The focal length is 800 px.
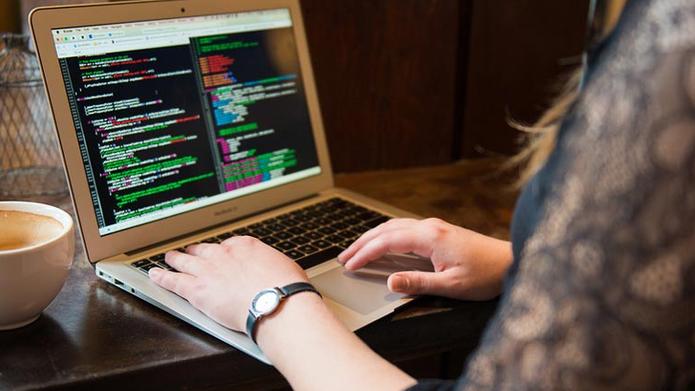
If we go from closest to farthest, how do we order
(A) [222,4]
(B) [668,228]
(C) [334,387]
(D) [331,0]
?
(B) [668,228] < (C) [334,387] < (A) [222,4] < (D) [331,0]

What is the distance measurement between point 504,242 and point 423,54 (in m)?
0.58

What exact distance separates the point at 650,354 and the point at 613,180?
0.11 metres

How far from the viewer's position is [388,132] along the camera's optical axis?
4.62ft

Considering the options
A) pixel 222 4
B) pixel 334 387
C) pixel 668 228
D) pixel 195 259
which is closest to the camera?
pixel 668 228

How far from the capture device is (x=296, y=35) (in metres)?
1.16

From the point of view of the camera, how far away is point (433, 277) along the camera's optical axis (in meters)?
0.87

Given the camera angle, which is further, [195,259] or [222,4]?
[222,4]

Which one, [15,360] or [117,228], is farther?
[117,228]

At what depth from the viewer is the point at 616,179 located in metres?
0.49

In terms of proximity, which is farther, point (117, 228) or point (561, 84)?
point (561, 84)

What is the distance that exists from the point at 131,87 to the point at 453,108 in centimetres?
68

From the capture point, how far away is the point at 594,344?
50 centimetres

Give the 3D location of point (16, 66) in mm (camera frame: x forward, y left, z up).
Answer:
(1239, 511, 200)

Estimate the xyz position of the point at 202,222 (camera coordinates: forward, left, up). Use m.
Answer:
(1.03, 0.19, -0.04)

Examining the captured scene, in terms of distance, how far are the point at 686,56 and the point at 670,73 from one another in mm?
12

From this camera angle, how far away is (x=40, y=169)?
1.26 metres

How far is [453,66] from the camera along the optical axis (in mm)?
1431

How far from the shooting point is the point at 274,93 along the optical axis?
112 centimetres

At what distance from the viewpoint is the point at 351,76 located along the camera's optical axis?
1.35 m

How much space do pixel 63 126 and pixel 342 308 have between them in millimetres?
370

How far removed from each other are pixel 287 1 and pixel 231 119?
21 cm

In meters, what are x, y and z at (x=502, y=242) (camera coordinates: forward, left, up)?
(0.89, -0.17, -0.05)
